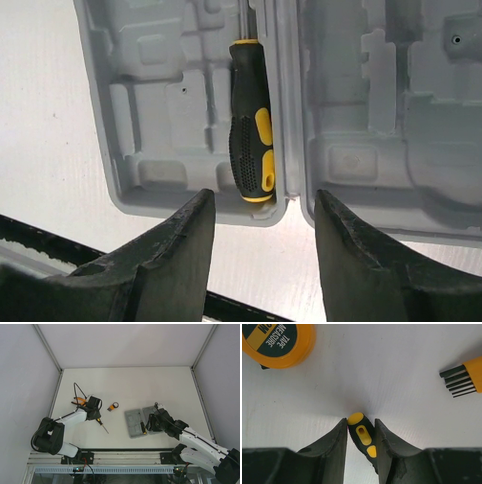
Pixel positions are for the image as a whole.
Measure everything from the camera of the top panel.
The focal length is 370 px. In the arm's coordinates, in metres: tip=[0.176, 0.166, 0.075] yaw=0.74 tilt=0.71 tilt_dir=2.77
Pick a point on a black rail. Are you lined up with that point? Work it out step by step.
Black rail: pixel (246, 321)
Where the gripper would land if it went straight down: (296, 163)
Gap right in the image ≈ -0.040 m
Gap up in the image ≈ -0.125 m
Image right, in the arm's axes = (cos(yaw), sin(yaw)) = (cos(0.74), sin(0.74)) = (0.738, 0.674)
Image up, in the arm's axes = (-sin(yaw), cos(yaw)) = (-0.674, 0.738)
Move = gap right × image right + gap up × image up = -0.040 × (0.738, 0.674) + (-0.125) × (-0.674, 0.738) = (0.055, -0.119) m
Goal = tip + move = (0.176, 0.166) + (0.055, -0.119) = (0.231, 0.047) m
Length of the move = √(0.055² + (-0.119)²) = 0.131 m
Lined up (within 0.02 m)? 0.131 ≥ 0.02, so no
